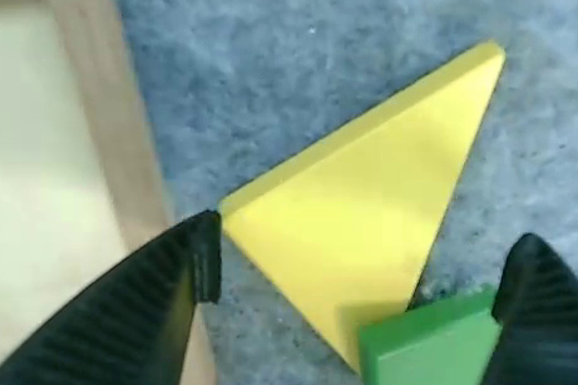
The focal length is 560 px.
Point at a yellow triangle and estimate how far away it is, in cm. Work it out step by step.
Position in the image: (340, 222)
Edges: (282, 291), (489, 98)
Span in pixels = sqrt((489 - 282)^2 + (291 - 98)^2) = 283 px
Real span: about 6.3 cm
Depth = focal length * real span / span in pixels = 560 * 6.3 / 283 = 12.5 cm
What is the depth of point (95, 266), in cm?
13.8
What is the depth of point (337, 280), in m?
0.13
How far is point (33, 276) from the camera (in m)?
0.14
